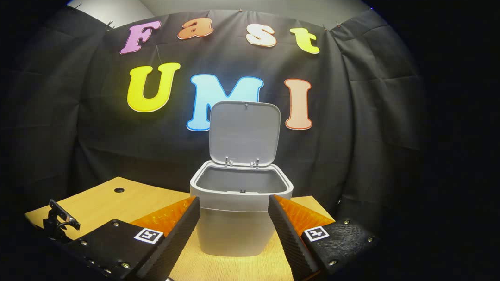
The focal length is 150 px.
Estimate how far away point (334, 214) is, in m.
0.72
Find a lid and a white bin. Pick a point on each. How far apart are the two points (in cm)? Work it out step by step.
Lid: pixel (245, 123), depth ≈ 42.5 cm
White bin: pixel (237, 178), depth ≈ 44.2 cm
Difference in the image plane ≈ 19.5 cm
Depth difference = 44.2 − 42.5 = 1.7 cm
Total distance = √(difference in the image plane² + depth difference²) = √(19.5² + 1.7²) = 19.6 cm
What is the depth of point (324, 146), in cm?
73.3
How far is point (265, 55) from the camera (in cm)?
69.2
